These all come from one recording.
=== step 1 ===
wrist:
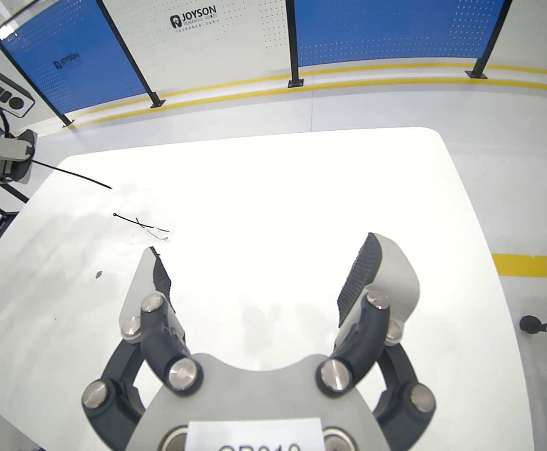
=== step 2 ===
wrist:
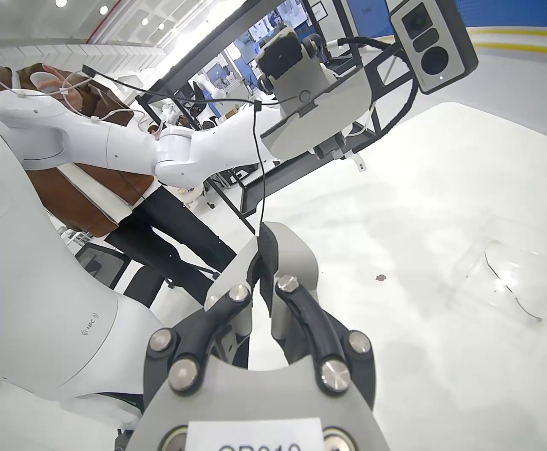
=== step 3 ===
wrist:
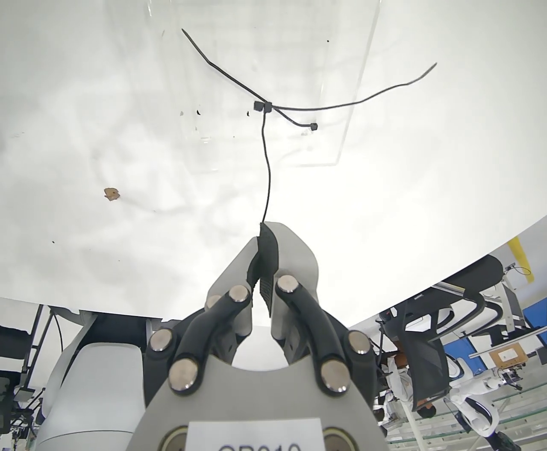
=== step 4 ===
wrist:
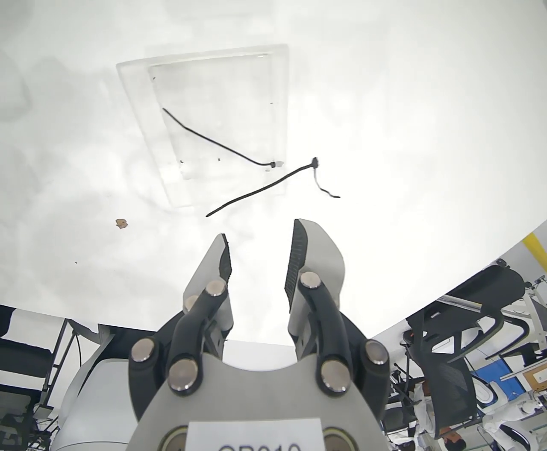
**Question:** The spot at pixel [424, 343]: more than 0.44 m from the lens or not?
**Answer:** Yes

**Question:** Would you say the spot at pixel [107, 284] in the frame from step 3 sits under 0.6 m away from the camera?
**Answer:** Yes

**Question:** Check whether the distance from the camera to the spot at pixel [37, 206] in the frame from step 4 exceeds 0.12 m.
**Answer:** Yes

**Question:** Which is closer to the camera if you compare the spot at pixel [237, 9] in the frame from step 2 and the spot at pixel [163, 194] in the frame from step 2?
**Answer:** The spot at pixel [237, 9] in the frame from step 2

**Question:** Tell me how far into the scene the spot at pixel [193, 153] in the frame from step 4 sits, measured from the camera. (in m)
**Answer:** 0.18 m

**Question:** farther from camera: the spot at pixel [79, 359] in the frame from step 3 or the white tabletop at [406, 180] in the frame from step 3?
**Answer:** The spot at pixel [79, 359] in the frame from step 3

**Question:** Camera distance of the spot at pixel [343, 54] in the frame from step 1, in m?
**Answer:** 1.50 m

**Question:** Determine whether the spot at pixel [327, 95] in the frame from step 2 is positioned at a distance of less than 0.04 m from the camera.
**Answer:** No

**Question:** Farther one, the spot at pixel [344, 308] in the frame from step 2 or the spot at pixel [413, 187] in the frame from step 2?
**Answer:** The spot at pixel [413, 187] in the frame from step 2

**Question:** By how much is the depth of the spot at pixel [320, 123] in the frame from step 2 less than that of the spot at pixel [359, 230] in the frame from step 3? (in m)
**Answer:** 0.14 m

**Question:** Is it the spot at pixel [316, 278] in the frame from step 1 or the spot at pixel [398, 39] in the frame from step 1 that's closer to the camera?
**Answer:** The spot at pixel [316, 278] in the frame from step 1

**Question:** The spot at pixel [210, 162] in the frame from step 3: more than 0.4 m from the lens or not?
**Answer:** No

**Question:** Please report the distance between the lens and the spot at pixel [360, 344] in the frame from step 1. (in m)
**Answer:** 0.07 m

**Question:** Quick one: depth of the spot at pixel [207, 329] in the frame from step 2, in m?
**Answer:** 0.07 m

